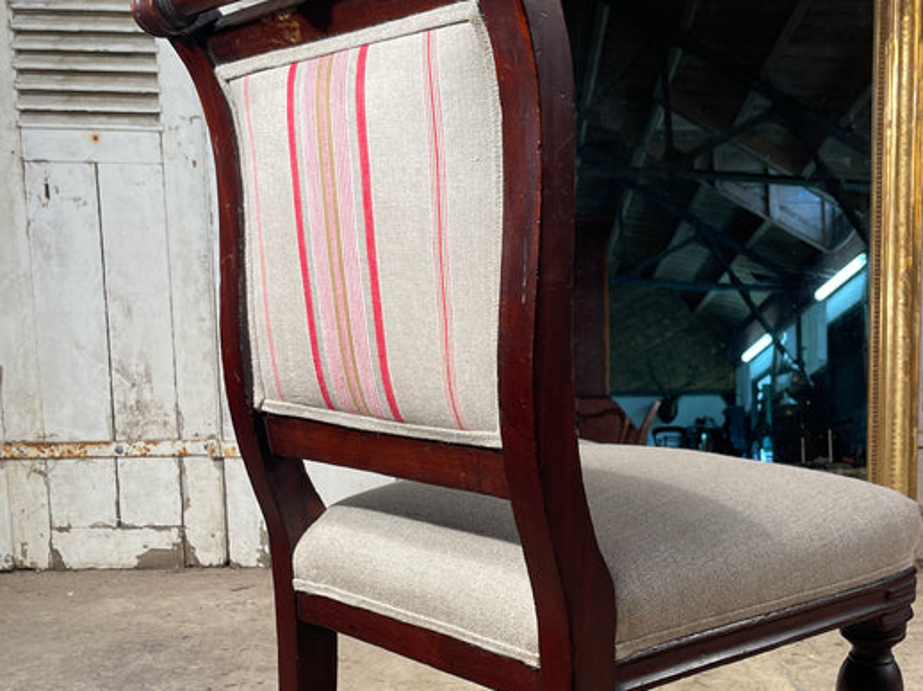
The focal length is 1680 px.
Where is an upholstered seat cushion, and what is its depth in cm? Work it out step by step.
Location: (642, 535)
Edge pixels: (294, 567), (914, 529)
Apparent size = sqrt((914 - 294)**2 + (567 - 529)**2) = 621 px
Real size ~ 51.1 cm
Distance = focal length * real size / apparent size = 1680 * 51.1 / 621 = 138.2 cm
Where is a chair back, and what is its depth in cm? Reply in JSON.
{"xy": [391, 180], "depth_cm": 126.0}
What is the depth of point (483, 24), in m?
1.157
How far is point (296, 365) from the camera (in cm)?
140.9
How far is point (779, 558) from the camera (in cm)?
136.7
